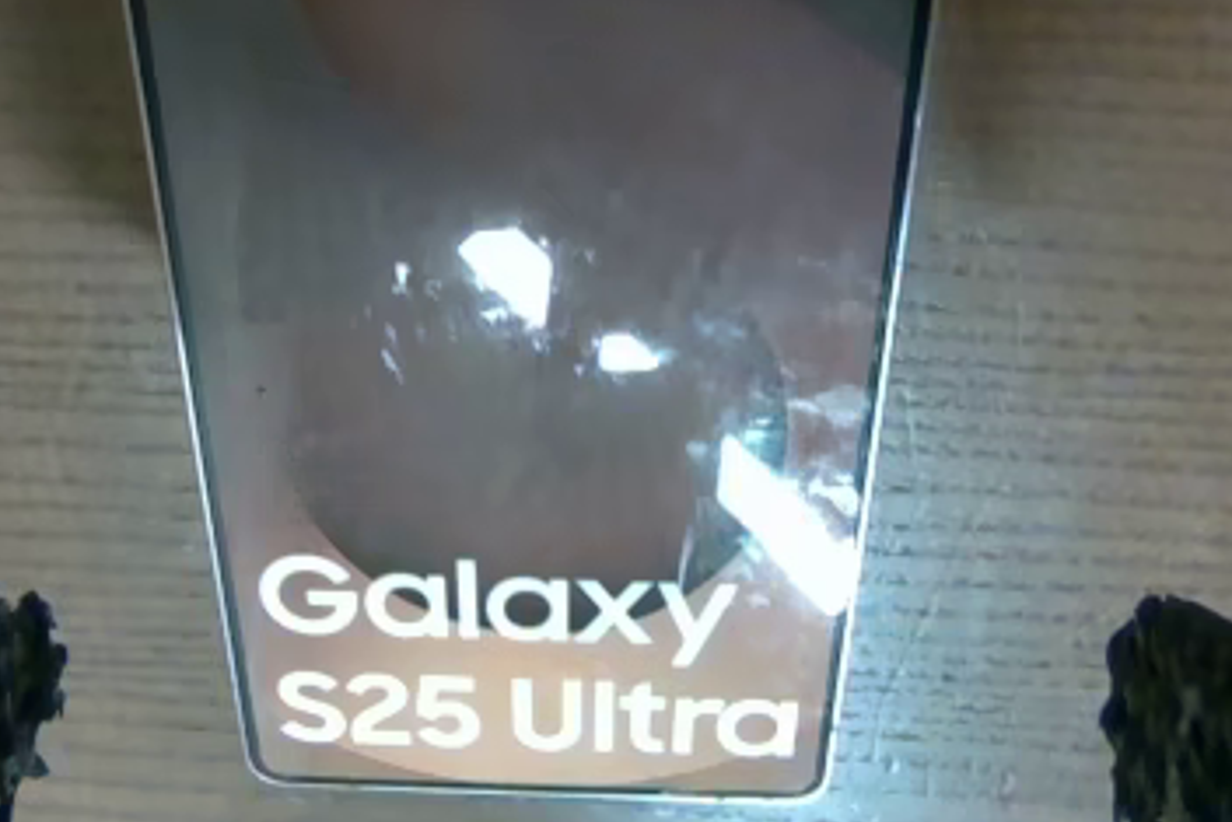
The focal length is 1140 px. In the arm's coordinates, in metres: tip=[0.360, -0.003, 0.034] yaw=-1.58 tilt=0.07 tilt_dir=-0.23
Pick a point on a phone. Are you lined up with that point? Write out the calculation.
Phone: pixel (544, 225)
Where the gripper would land: (571, 442)
Error right in the picture ≈ -0.003 m
Error up in the picture ≈ 0.026 m
Picture right, in the arm's axes = (cos(yaw), sin(yaw)) = (cos(-1.58), sin(-1.58)) = (-0.009, -1.000)
Picture up, in the arm's axes = (-sin(yaw), cos(yaw)) = (1.000, -0.009)
Move = error right × picture right + error up × picture up = -0.003 × (-0.009, -1.000) + 0.026 × (1.000, -0.009) = (0.026, 0.003) m
Target = tip + move = (0.360, -0.003) + (0.026, 0.003) = (0.386, 0.000) m
Length of the move = √(0.026² + 0.003²) = 0.026 m
Lined up (within 0.02 m)? 0.026 ≥ 0.02, so no
